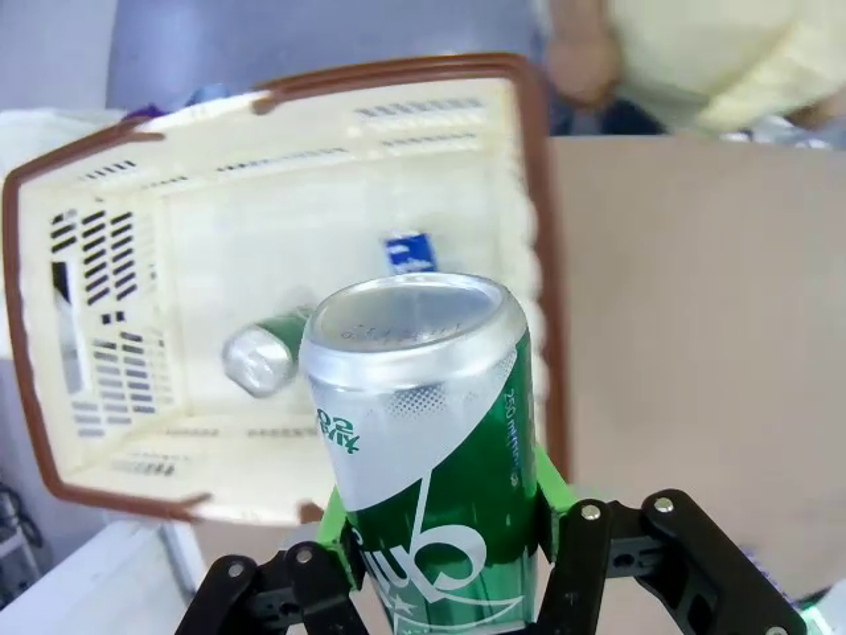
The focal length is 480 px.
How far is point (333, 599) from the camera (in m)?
0.09
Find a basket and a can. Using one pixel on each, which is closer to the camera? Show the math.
Basket: at (160, 234), depth ≈ 42.0 cm
Can: at (415, 360), depth ≈ 8.8 cm
Comparison: 8.8 < 42.0
Answer: can
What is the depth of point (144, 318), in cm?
40.1
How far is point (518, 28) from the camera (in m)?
0.98
